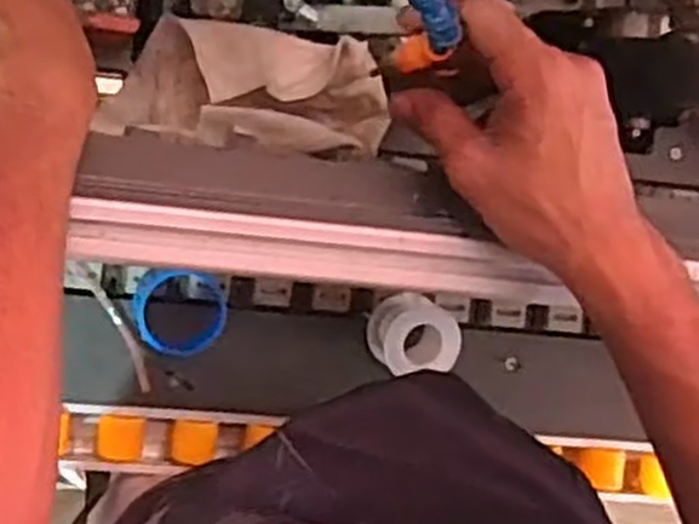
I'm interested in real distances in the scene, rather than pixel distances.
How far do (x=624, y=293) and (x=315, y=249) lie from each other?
0.14 m

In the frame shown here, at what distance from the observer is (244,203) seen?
0.47 m

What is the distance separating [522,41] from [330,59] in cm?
12.3

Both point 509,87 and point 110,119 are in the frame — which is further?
point 110,119

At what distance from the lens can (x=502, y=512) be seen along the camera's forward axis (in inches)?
16.20

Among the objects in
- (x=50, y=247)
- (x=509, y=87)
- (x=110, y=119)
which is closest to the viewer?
(x=50, y=247)

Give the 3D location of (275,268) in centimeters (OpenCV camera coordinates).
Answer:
(-3.6, 0.3, 46.4)

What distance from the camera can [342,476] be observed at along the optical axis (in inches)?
17.37

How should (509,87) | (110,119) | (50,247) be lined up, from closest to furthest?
(50,247) < (509,87) < (110,119)

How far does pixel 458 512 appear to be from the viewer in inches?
16.40

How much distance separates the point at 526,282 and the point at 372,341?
0.441 feet

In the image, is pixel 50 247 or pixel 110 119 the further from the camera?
pixel 110 119

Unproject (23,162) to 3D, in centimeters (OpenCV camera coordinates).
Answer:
(-12.6, -3.8, 35.9)

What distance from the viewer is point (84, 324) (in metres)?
0.54

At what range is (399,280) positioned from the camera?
18.65 inches

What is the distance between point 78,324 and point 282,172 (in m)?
0.16

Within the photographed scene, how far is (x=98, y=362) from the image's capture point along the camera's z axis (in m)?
0.55

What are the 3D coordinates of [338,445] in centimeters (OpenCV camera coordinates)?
(-0.7, 8.3, 44.9)

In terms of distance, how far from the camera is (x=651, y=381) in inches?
16.84

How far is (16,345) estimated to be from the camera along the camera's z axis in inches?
12.27

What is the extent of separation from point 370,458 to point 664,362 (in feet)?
0.42
